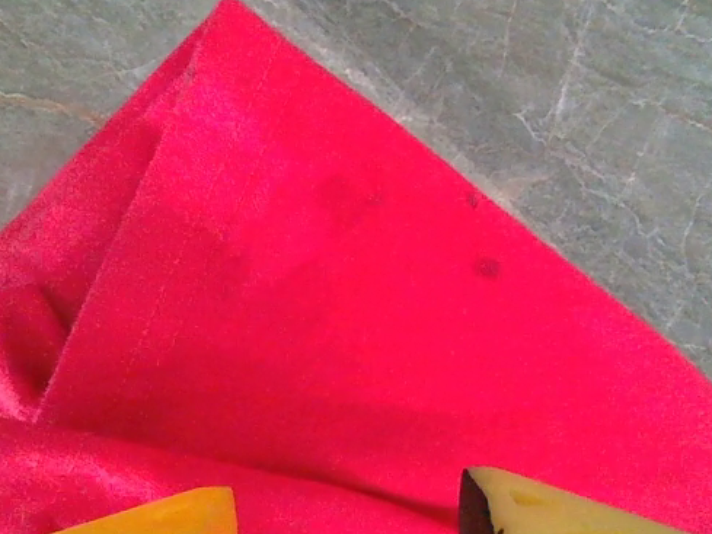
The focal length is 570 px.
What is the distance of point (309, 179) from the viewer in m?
0.14

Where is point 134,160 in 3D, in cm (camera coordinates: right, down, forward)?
(-5.0, -2.4, 12.8)

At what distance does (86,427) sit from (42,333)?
0.92 inches

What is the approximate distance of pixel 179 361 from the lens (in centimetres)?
13.3

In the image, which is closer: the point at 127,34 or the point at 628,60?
the point at 127,34

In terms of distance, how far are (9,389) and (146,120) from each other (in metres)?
0.07

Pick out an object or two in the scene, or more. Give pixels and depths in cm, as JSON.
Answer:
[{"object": "inside-out t-shirt", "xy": [318, 272], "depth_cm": 14.0}]

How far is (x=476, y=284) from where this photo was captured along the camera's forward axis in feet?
0.49

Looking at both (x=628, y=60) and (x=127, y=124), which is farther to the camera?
(x=628, y=60)

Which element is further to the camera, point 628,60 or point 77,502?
point 628,60

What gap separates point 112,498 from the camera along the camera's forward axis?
0.11 meters

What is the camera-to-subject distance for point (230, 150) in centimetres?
13.0

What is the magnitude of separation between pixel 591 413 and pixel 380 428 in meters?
0.06

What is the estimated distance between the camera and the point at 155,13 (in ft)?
0.43

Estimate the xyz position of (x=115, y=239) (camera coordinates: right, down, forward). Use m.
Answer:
(-0.054, -0.006, 0.127)

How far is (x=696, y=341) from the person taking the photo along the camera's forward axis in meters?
0.17

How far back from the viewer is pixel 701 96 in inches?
6.08
